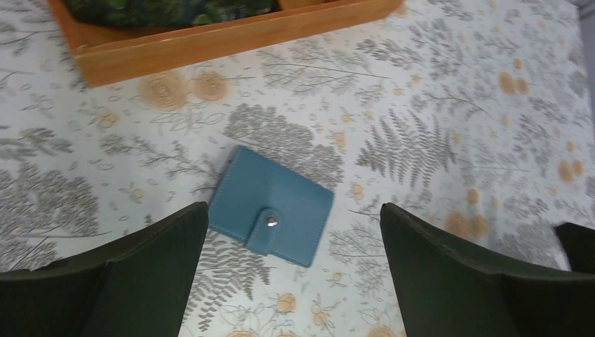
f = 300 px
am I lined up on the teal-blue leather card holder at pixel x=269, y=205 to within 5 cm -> no
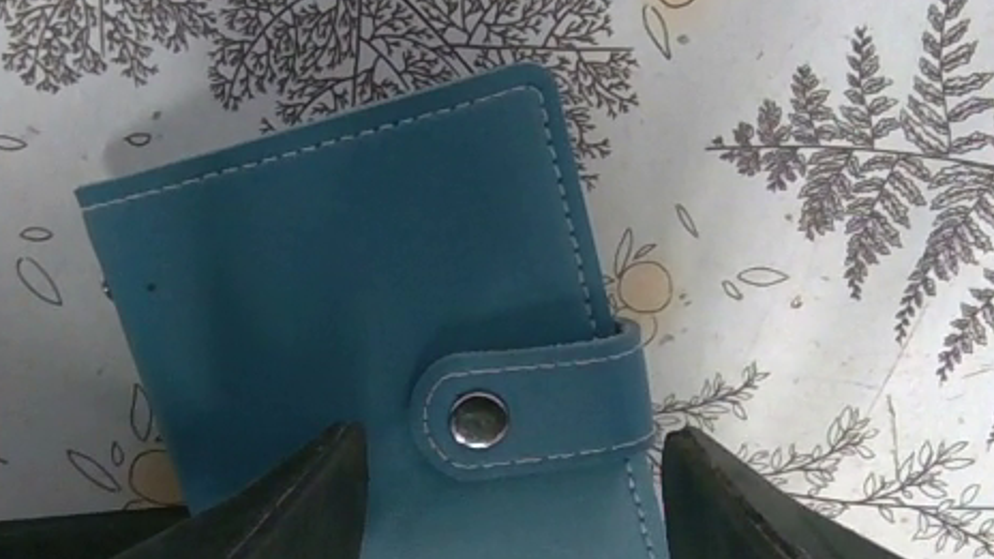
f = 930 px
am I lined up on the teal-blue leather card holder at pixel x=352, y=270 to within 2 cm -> no
